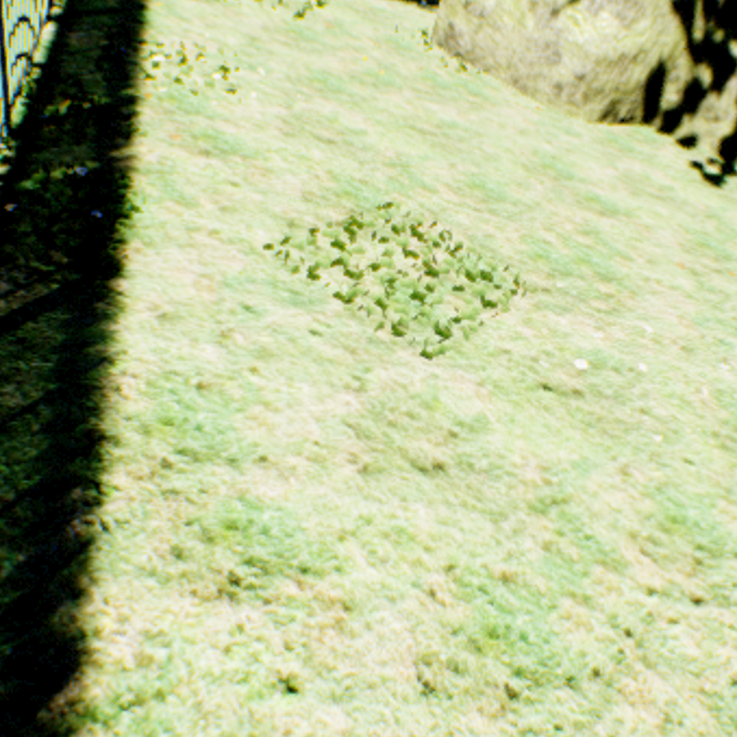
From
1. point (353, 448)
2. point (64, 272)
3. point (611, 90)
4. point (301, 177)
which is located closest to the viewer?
point (353, 448)

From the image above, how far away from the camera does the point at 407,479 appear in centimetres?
382

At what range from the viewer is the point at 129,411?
3753mm

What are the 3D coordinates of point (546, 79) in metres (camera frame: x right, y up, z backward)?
(2.44, 3.94, -9.13)

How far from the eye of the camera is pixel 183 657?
2.89 metres

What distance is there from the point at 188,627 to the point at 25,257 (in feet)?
8.58

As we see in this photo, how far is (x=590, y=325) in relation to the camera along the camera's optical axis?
17.8ft

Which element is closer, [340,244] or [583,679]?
[583,679]

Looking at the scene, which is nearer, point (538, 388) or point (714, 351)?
point (538, 388)

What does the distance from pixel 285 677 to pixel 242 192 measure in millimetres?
3861

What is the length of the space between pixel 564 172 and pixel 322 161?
9.78ft

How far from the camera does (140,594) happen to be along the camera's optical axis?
3.05 metres

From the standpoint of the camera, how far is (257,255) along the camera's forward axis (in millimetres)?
5049

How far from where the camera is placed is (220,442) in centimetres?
373

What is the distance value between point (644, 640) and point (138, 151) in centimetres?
501

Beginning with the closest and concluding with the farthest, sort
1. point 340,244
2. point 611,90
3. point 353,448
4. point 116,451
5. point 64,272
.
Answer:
point 116,451, point 353,448, point 64,272, point 340,244, point 611,90

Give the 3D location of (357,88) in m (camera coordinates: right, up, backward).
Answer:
(-0.09, 3.24, -7.99)

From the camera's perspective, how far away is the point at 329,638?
307cm

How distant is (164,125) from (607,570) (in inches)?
199

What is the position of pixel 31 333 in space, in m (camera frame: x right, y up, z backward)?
(-1.79, 0.20, -4.01)

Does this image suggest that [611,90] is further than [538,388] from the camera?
Yes

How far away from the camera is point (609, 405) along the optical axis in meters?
4.72

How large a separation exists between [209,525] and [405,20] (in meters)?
9.62
